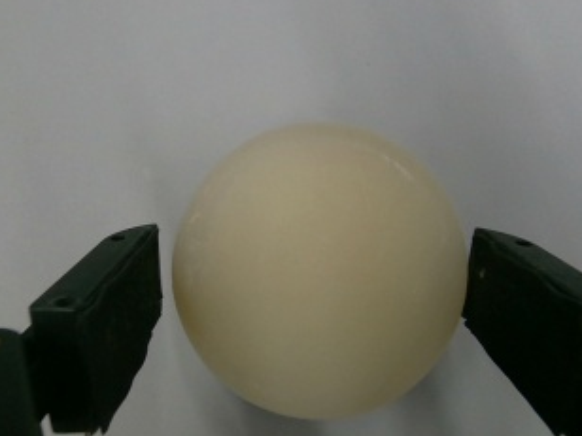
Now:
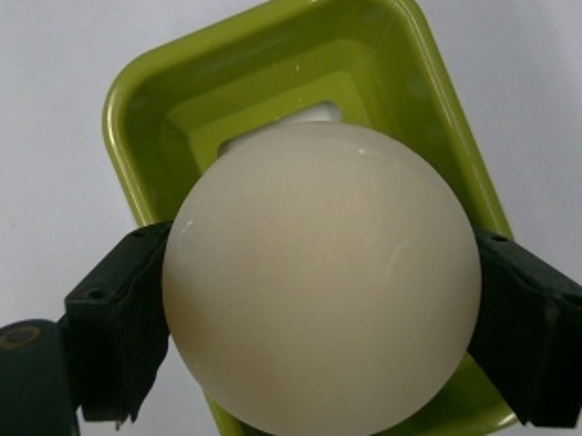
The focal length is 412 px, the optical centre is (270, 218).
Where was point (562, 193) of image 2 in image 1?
out of view
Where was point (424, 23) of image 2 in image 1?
out of view
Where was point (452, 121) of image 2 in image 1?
out of view
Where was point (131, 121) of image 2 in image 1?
out of view
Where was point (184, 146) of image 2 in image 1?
out of view
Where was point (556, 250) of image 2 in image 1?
out of view
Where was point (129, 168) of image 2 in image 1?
out of view
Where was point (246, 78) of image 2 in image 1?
out of view
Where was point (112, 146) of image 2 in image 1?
out of view
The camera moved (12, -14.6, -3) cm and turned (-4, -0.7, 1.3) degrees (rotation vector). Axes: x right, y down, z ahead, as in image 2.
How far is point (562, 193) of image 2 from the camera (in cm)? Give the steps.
Same point in image 1: out of view, so can't triangulate
Depth ≈ 14.0 cm
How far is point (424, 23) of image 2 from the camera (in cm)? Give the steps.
Same point in image 1: out of view, so can't triangulate
Depth ≈ 10.7 cm
